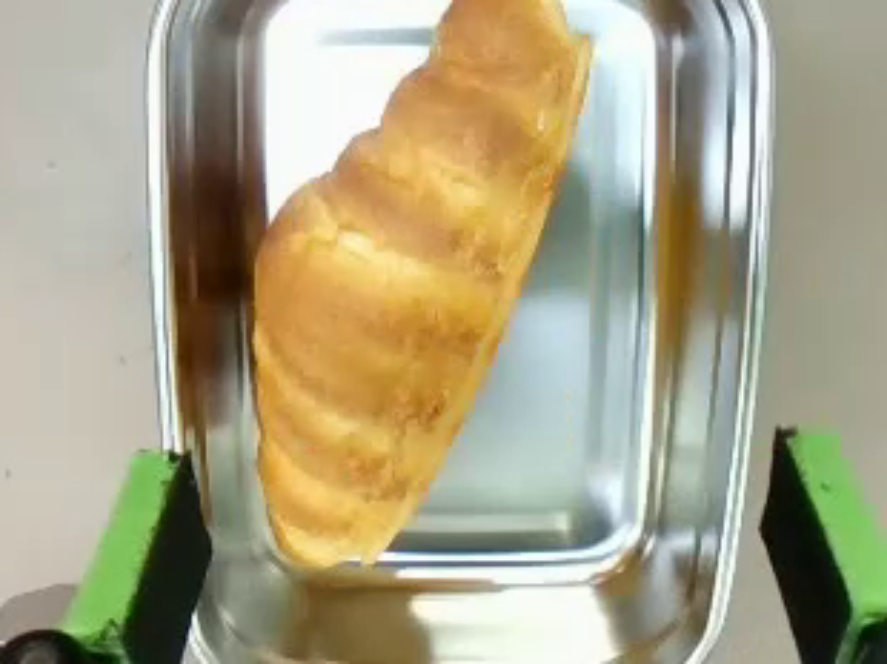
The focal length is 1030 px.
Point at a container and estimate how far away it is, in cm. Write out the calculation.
Position in the image: (711, 330)
Edges: (153, 310), (765, 310)
Size in pixels = 765 - 153 = 612 px
Real size: about 12.6 cm
Depth = focal length * real size / size in pixels = 1030 * 12.6 / 612 = 21.2 cm
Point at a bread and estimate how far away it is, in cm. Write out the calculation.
Position in the image: (410, 276)
Edges: (282, 211), (509, 312)
Size in pixels = sqrt((509 - 282)^2 + (312 - 211)^2) = 248 px
Real size: about 4.9 cm
Depth = focal length * real size / size in pixels = 1030 * 4.9 / 248 = 20.4 cm
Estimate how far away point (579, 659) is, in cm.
24.1
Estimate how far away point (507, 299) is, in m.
0.20
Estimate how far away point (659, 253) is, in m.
0.26
